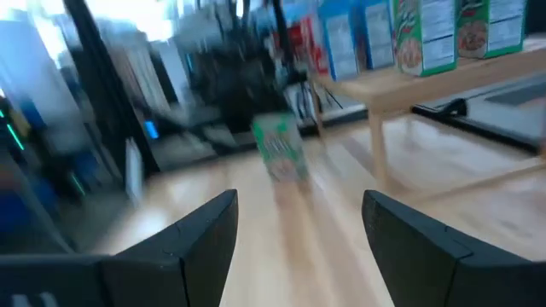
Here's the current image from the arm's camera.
### The gripper tips — how far from the box located at column 281, row 148? Answer in millimeters.
433 mm

